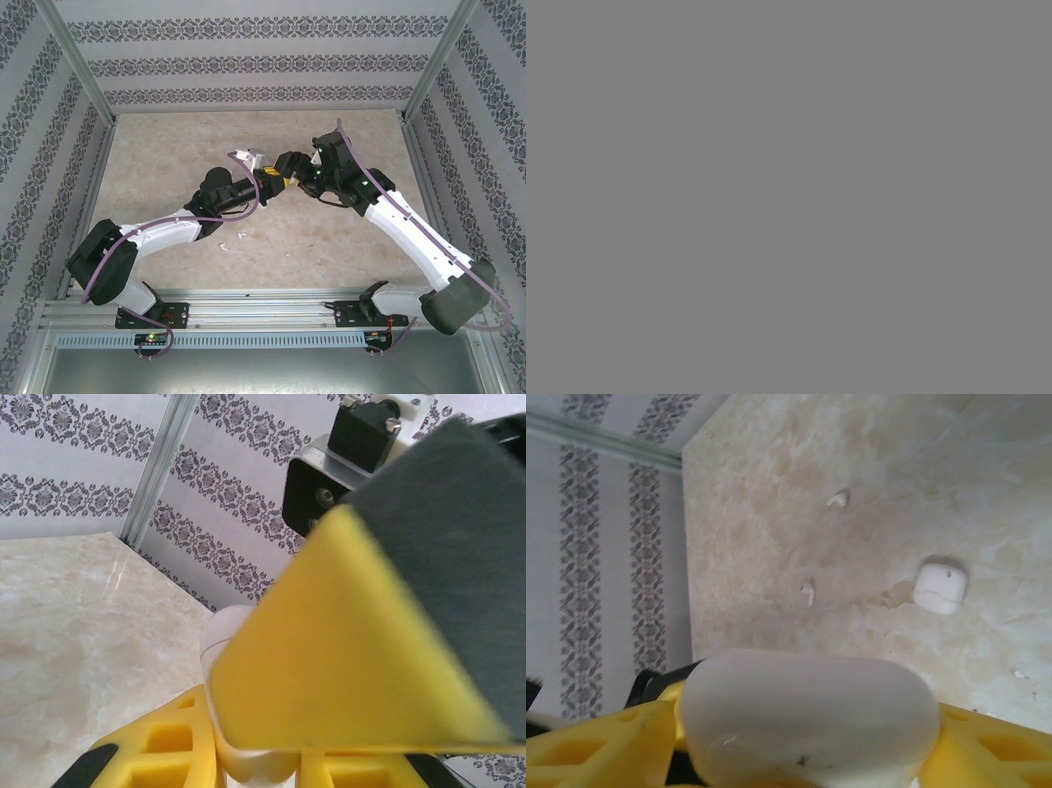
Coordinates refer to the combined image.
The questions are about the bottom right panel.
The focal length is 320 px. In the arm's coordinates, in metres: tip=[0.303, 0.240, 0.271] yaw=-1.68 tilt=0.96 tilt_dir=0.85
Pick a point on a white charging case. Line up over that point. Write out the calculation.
White charging case: pixel (810, 718)
Going straight down, the gripper lands at: (791, 716)
Error right in the image ≈ 0.019 m
Error up in the image ≈ 0.006 m
Image right, in the arm's axes = (cos(yaw), sin(yaw)) = (cos(-1.68), sin(-1.68)) = (-0.109, -0.994)
Image up, in the arm's axes = (-sin(yaw), cos(yaw)) = (0.994, -0.109)
Move = error right × image right + error up × image up = 0.019 × (-0.109, -0.994) + 0.006 × (0.994, -0.109) = (0.004, -0.020) m
New position = tip + move = (0.303, 0.240) + (0.004, -0.020) = (0.307, 0.220) m
Length of the move = √(0.004² + (-0.020)²) = 0.02040 m
Lined up already (within 0.02 m)? 0.02040 ≥ 0.02, so no
